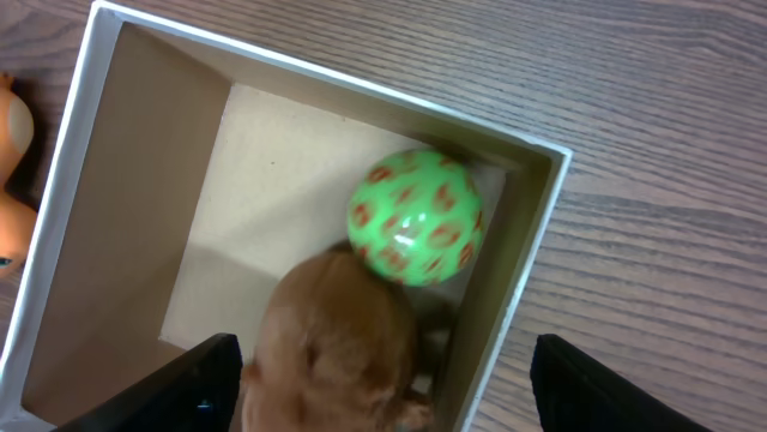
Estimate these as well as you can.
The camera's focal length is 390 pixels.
> What's the distance from the claw tips to the orange duck toy located at (22, 130)?
Options: 29 cm | 14 cm
29 cm
> Could you work out how far sideways the hand needs to shift to line up with the box located at (224, 138)?
Options: 10 cm to the left | 10 cm to the right
10 cm to the left
> How far should the end effector advance along its axis to be level with the box located at (224, 138)?
Options: 70 cm | 35 cm | 17 cm
17 cm
